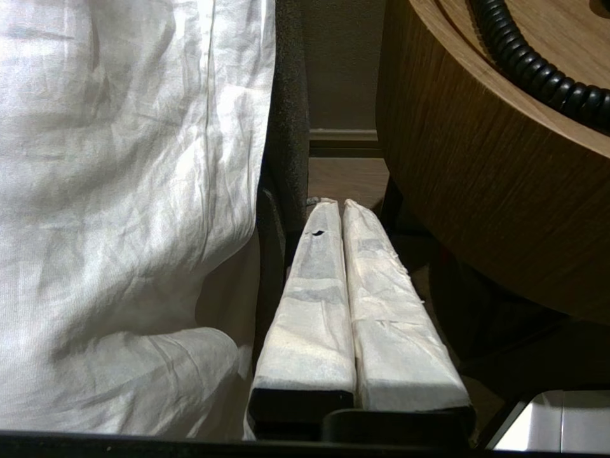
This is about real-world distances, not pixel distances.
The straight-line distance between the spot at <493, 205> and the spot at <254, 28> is 18.4 cm.
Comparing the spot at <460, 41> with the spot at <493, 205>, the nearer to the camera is the spot at <460, 41>.
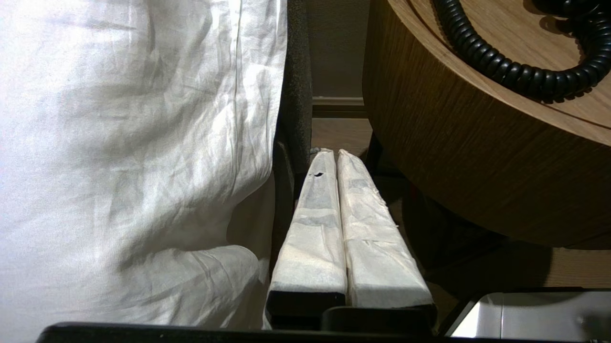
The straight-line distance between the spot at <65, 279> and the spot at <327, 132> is 95.0 cm.
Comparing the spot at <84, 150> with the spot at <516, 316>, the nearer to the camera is the spot at <84, 150>.
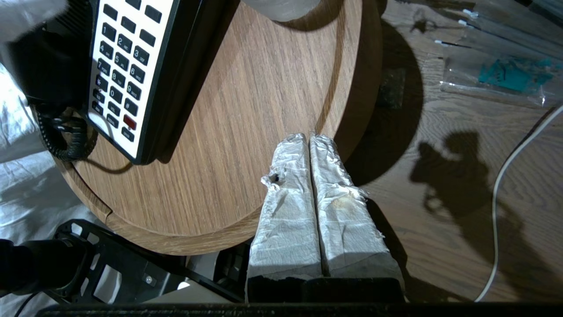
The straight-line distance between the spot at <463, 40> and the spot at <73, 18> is 61.0 cm.
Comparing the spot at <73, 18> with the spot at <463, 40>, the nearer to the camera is the spot at <73, 18>.
